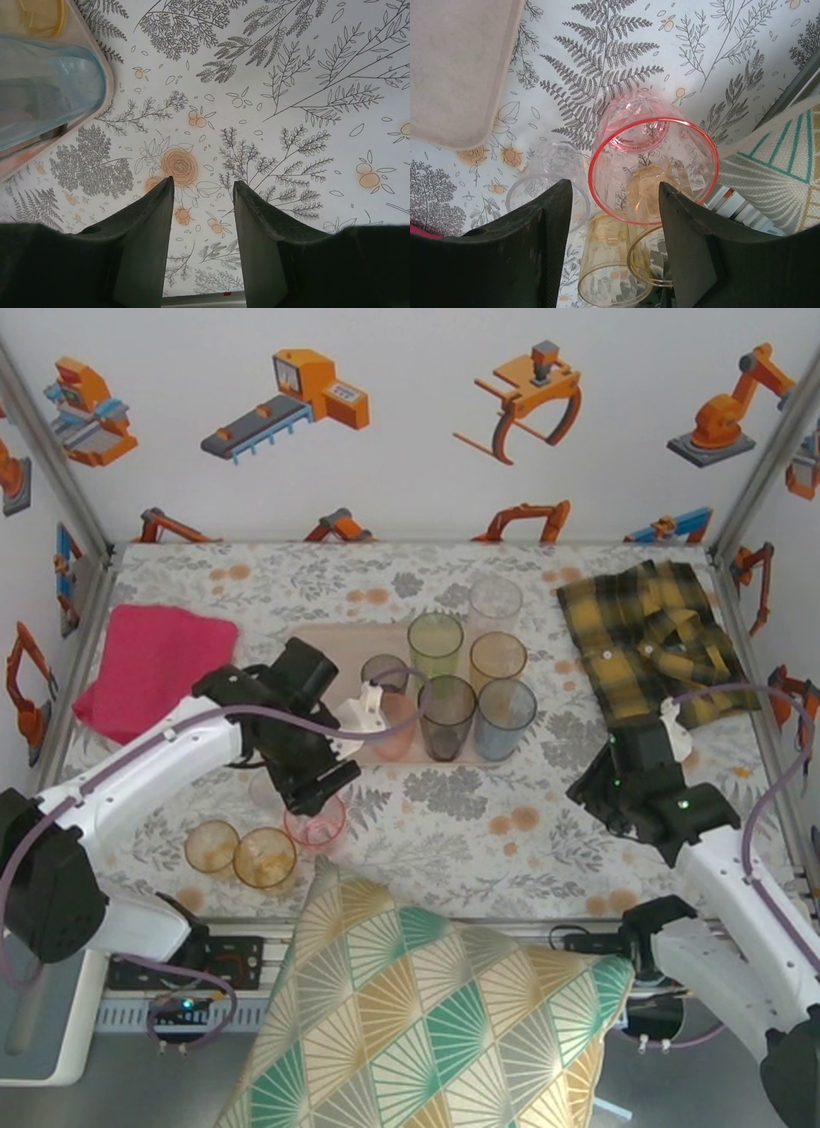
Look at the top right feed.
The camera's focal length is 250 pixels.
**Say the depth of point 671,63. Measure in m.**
Somewhere near 0.211 m.

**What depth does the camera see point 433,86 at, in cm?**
Somewhere near 20.8 cm.

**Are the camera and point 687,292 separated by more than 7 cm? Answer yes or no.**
Yes

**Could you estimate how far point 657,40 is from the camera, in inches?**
Around 7.9 in.

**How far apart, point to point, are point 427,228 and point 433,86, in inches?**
7.0 in or so.

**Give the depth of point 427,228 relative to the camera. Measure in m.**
It's roughly 0.292 m from the lens.

